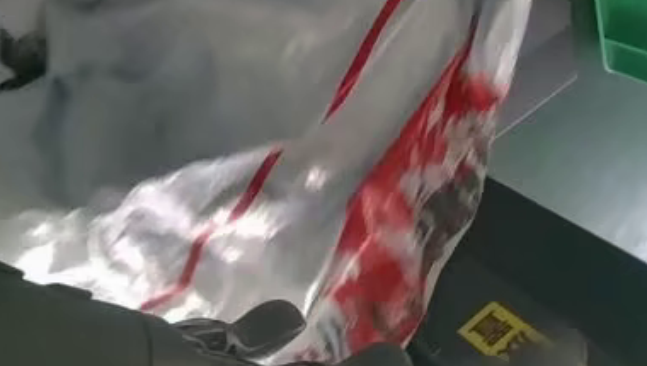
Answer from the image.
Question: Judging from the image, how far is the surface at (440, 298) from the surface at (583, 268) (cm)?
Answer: 6.3 cm

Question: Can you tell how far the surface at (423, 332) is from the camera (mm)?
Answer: 310 mm

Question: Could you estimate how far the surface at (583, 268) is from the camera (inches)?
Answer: 12.2 in

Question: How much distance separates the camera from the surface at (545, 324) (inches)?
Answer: 11.6 in

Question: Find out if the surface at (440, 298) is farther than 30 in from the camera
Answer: No

